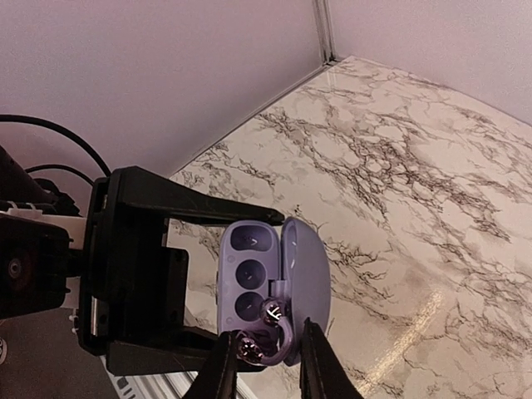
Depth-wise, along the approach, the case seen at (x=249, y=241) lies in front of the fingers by 0.05 m.
